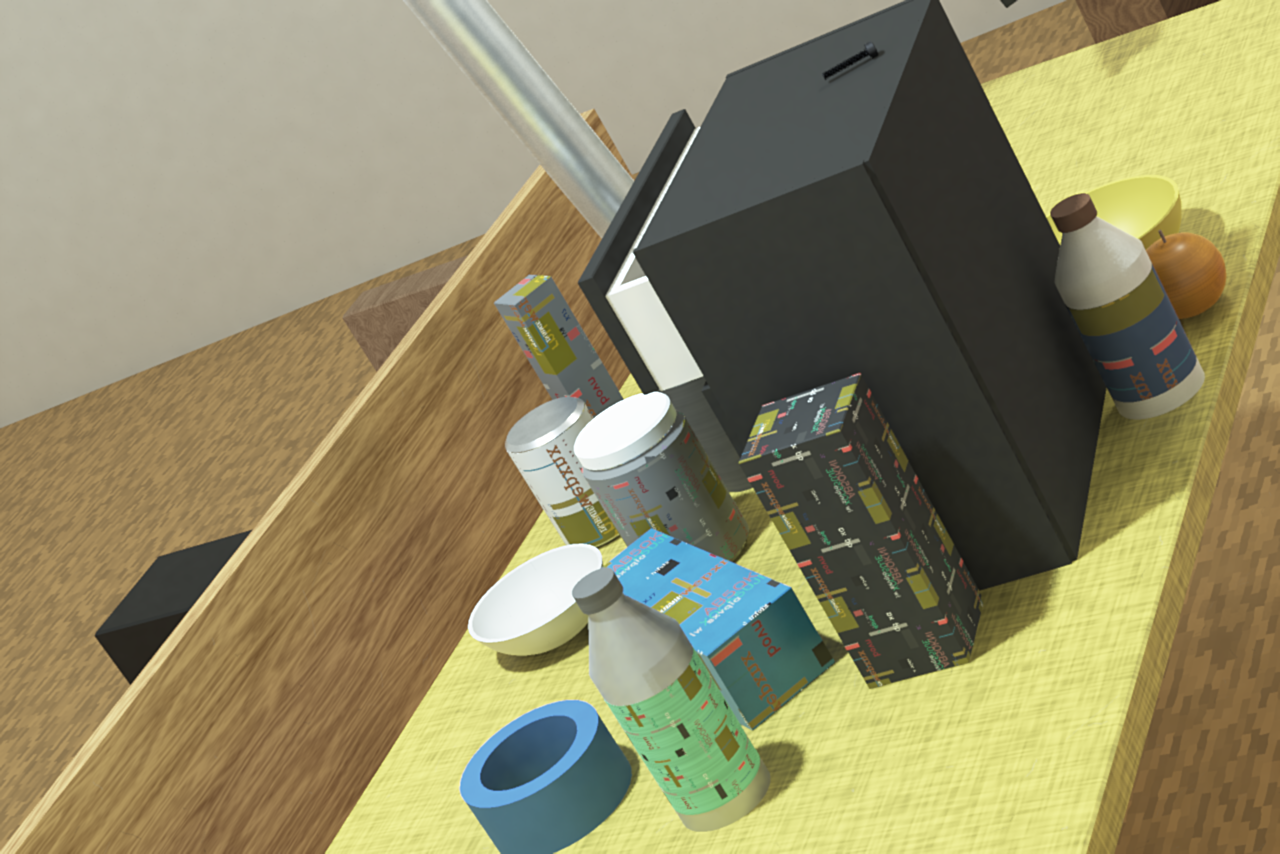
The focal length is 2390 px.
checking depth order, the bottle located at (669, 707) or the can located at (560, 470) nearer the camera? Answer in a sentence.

Comparing the bottle located at (669, 707) with the can located at (560, 470), the nearer to the camera is the bottle.

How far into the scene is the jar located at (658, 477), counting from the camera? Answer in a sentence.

From the lens, the jar located at (658, 477) is about 1.77m away.

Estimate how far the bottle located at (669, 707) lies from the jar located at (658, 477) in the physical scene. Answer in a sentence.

The distance of the jar located at (658, 477) from the bottle located at (669, 707) is about 0.32m.

